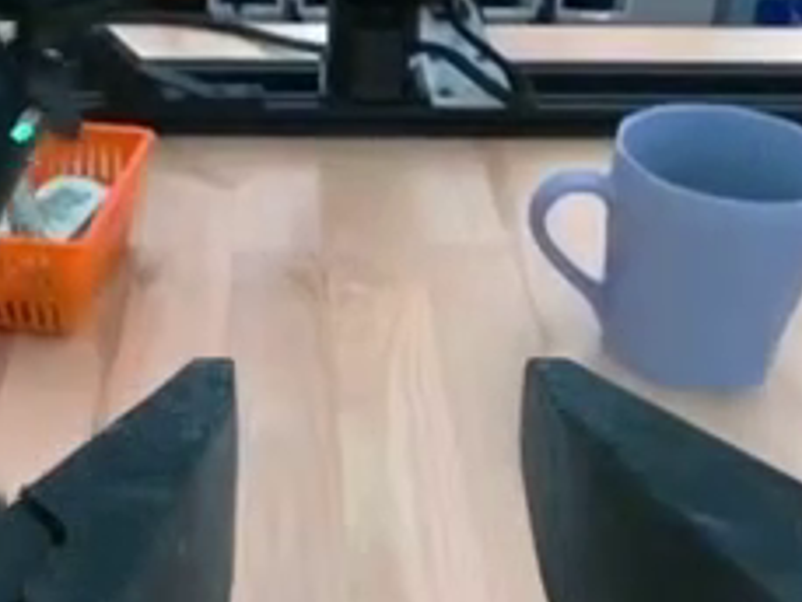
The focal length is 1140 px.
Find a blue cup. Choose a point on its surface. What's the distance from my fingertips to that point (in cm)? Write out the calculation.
Where the fingertips would meet: pixel (375, 403), depth ≈ 10.9 cm
Blue cup: pixel (684, 323), depth ≈ 45.2 cm
Ahead = object depth − fingertip depth = 45.2 − 10.9 = 34.3 cm
Right of the fingertips ≈ 15.7 cm
Down from the fingertips ≈ 2.7 cm
Straight-line distance = √(ahead² + right² + down²) = √(34.3² + 15.7² + 2.7²) = 37.8 cm
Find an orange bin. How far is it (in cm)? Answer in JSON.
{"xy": [36, 278], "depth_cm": 48.5}
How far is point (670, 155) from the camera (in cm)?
47.9
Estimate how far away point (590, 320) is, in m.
0.517
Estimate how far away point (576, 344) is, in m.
0.501
